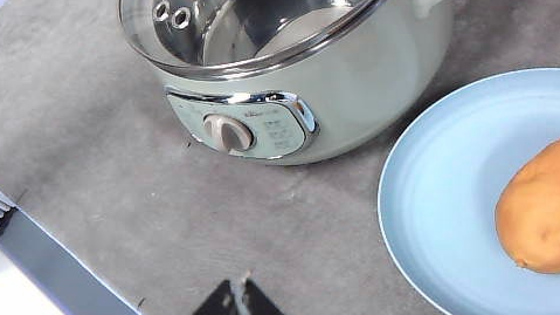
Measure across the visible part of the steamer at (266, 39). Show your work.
Actual size ~ 24.5 cm
Endpoints: (126, 39), (448, 39)
Apparent size = 448 - 126 = 322 px
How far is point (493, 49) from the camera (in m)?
0.433
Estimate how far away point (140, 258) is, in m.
0.479
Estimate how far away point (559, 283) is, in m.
0.333
